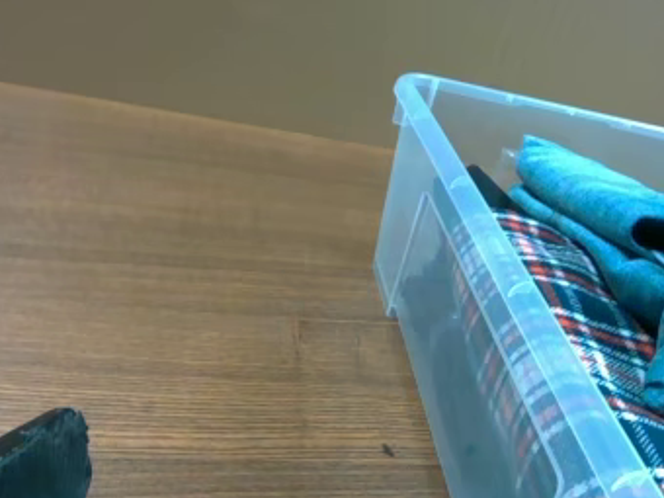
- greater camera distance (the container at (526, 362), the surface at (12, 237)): The surface at (12, 237)
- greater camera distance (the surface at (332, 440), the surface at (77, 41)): The surface at (77, 41)
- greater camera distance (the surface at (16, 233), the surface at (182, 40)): The surface at (182, 40)
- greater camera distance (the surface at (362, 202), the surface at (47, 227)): The surface at (362, 202)
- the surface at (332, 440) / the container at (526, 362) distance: 0.138 m
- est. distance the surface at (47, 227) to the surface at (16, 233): 0.018 m
